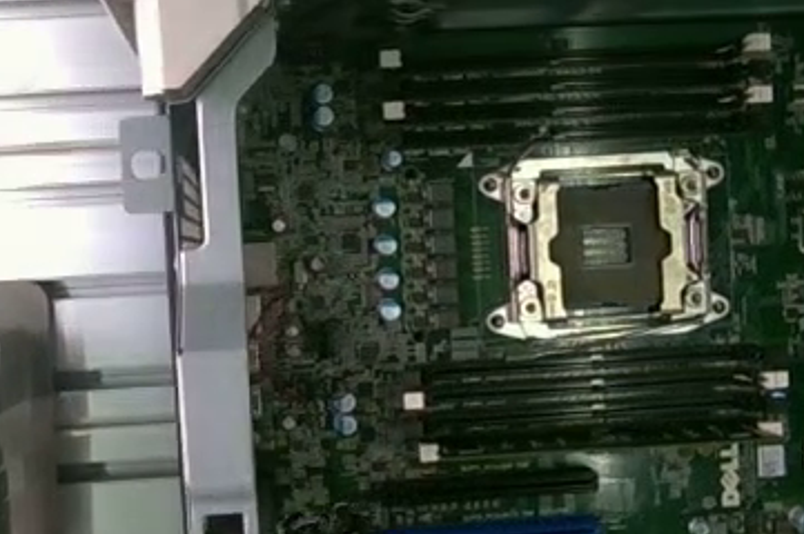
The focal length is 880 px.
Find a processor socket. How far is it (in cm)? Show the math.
Location: (604, 225)
Edges: (507, 251), (705, 240)
Span in pixels = √((705 - 507)² + (251 - 240)²) = 198 px
Physical span ≈ 8.3 cm
Depth = focal length × physical span / span in pixels = 880 × 8.3 / 198 = 36.9 cm
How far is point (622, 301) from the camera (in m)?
0.360
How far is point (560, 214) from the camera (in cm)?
35.8
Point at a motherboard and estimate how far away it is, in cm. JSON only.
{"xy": [589, 285], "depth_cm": 35.9}
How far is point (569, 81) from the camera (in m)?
0.356
